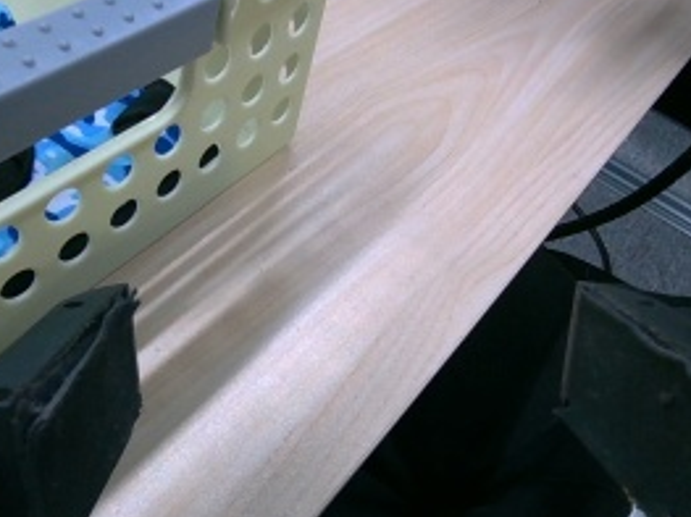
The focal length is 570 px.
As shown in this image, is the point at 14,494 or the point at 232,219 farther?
the point at 232,219

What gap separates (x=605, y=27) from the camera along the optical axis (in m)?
0.298

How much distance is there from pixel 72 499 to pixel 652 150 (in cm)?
163.4

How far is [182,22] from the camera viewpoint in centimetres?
9.4

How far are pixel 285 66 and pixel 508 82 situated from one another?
12.2cm

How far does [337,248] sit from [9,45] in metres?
0.111

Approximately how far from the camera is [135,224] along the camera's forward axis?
5.69 inches

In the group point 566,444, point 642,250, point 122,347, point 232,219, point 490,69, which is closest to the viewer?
point 122,347

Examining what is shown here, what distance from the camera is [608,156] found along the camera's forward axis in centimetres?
23.3

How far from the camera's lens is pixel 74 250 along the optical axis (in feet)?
0.439

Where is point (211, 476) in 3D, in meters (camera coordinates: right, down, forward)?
(-0.031, 0.050, 0.128)

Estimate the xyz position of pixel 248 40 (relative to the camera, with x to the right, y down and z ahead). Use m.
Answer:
(-0.023, -0.051, 0.134)

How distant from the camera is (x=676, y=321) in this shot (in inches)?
3.18

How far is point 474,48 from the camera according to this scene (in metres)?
0.260

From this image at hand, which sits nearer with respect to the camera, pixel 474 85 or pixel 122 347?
pixel 122 347

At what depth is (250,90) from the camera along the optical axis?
0.153 meters

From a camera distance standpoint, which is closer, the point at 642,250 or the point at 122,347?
the point at 122,347

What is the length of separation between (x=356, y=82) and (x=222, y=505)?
0.539ft

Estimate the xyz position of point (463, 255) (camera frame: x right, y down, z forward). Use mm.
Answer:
(37, -1, 185)

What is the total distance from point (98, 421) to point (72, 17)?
0.198ft

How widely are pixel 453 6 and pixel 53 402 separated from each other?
0.268 metres

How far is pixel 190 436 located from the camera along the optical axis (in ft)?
0.433

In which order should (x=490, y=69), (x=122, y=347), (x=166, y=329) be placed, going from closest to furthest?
(x=122, y=347), (x=166, y=329), (x=490, y=69)
